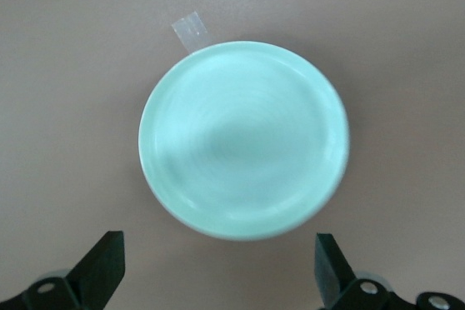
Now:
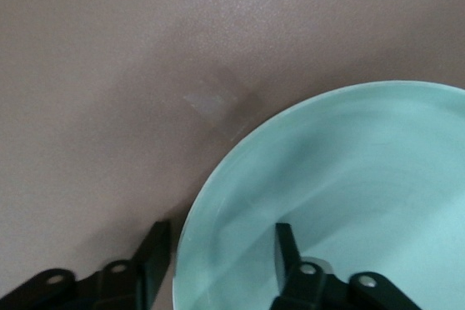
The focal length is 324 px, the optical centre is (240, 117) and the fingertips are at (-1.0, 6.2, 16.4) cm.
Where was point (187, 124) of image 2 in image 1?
[169, 39]
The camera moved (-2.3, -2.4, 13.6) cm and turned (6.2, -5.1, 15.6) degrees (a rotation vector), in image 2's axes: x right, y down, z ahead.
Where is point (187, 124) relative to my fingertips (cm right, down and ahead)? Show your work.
In image 1: (169, 39)
Lens distortion: small
With the camera's turn undone = (169, 39) rotated by (-6.2, 5.1, -15.6) degrees = (186, 93)
Parallax in y = 93 - 124 = -31 px
Pixels from centre = 93 - 117 = -24 px
Depth = (focal length * move down - pixels from centre * move ahead) / parallax = (324 * (-2.4) - (-24) * 13.6) / (-31) = (-777.6 - (-326.4)) / (-31) = -451.2 / (-31) = 14.6 cm
Right of the camera = (x - centre x) * depth / focal length = (187 - 240) * 14.6 / 324 = -2.4 cm
Down from the camera = (y - centre y) * depth / focal length = (124 - 117) * 14.6 / 324 = 0.3 cm
From the fingertips = (right, down, depth) - fingertips = (-2.4, 0.3, 14.6) - (-1.0, 6.2, 16.4) = (-1.4, -5.9, -1.8) cm
Is that point where the fingertips would close? no
